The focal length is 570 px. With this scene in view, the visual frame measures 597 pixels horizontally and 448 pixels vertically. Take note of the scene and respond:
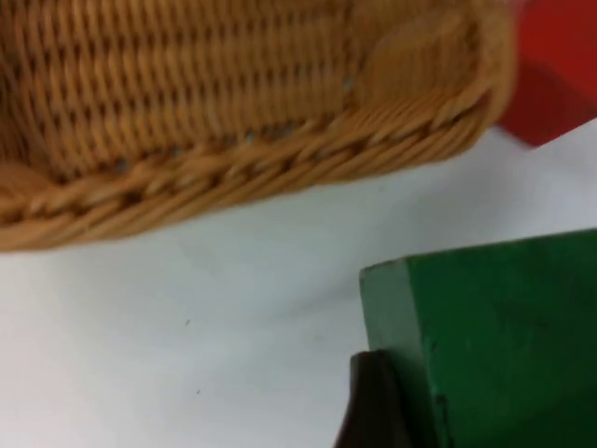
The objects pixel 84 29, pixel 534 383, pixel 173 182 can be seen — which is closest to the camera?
pixel 534 383

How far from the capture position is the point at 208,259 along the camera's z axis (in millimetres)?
226

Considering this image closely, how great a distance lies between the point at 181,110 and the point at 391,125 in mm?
85

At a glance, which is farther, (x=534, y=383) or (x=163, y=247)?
(x=163, y=247)

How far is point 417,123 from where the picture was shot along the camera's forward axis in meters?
0.177

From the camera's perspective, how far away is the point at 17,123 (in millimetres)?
204

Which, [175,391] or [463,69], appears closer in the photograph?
[463,69]

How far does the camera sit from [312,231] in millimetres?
237

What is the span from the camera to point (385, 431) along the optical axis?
0.266 ft

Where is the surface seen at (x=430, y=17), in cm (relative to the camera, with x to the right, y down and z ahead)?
(4.7, -7.9, 20.3)

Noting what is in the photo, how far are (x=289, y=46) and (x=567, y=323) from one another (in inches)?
6.88

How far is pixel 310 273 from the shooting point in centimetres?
23.4

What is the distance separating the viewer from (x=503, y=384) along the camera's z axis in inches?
3.37

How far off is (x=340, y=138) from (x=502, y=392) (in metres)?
0.104

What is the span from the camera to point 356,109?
231 mm

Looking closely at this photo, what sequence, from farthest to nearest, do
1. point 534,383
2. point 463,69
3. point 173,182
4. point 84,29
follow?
point 84,29 → point 463,69 → point 173,182 → point 534,383

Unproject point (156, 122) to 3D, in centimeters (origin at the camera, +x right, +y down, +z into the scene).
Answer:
(-5.3, -4.4, 21.5)

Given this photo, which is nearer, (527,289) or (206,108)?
(527,289)

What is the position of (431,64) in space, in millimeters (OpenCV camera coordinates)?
(47, -62, 202)

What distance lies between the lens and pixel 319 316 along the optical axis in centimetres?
23.3

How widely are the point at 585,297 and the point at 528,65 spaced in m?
0.152

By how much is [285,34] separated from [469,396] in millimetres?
183

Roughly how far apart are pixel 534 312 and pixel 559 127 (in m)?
0.178
